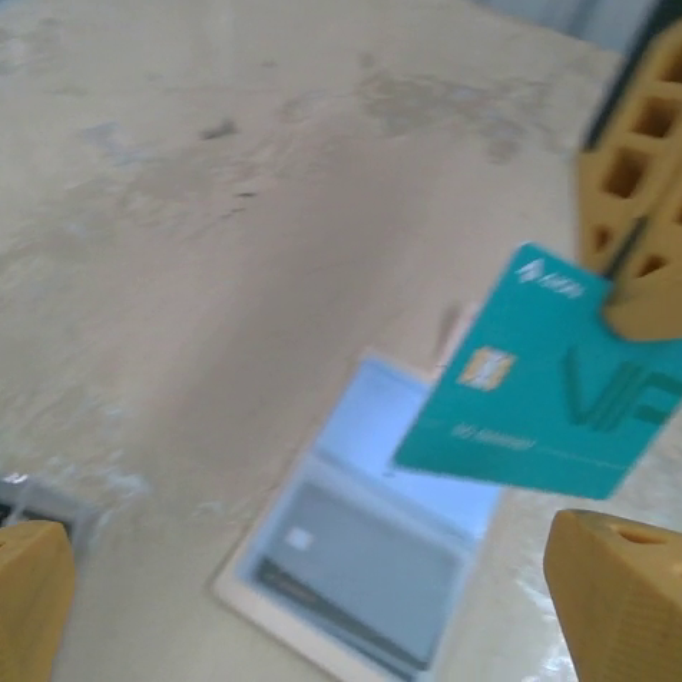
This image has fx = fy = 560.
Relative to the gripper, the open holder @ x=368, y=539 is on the right.
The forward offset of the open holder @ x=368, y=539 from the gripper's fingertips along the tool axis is 5 inches.
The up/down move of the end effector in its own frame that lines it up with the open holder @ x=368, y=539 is 5 inches down.
